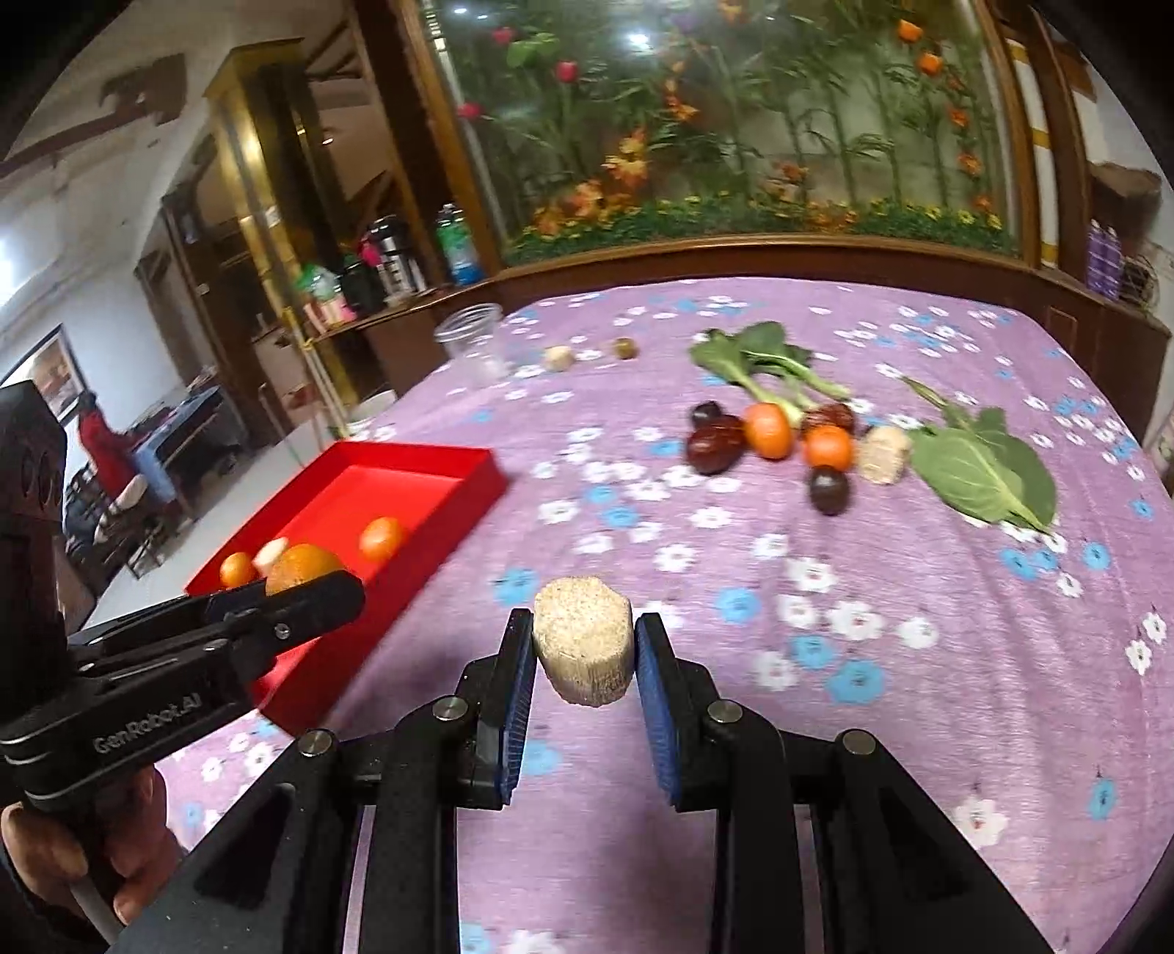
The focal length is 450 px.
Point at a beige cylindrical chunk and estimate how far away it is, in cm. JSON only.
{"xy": [584, 639], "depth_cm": 10.7}
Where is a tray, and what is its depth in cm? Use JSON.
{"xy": [412, 459], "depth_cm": 37.8}
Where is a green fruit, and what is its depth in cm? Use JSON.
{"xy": [626, 348], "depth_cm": 46.5}
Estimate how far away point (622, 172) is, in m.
1.061
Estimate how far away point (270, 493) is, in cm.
240.4
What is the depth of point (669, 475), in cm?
29.8
